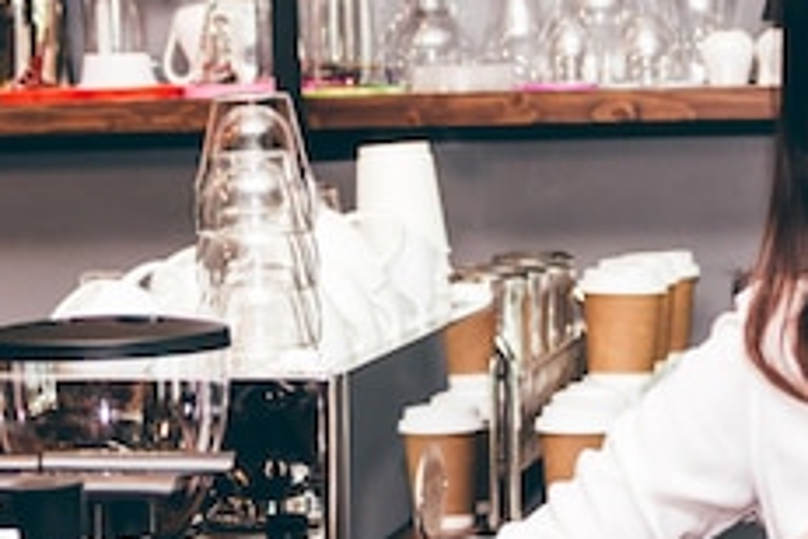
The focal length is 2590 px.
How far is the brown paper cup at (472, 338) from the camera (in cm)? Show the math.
Edges: (481, 305), (481, 375)
Physical size ~ 7.3 cm
Apparent size = 375 - 305 = 70 px
Distance from the camera = focal length * physical size / apparent size = 2590 * 7.3 / 70 = 270.1 cm
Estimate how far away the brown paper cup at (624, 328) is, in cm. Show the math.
Edges: (584, 334), (667, 334)
Physical size ~ 9.5 cm
Apparent size = 667 - 584 = 83 px
Distance from the camera = focal length * physical size / apparent size = 2590 * 9.5 / 83 = 296.4 cm
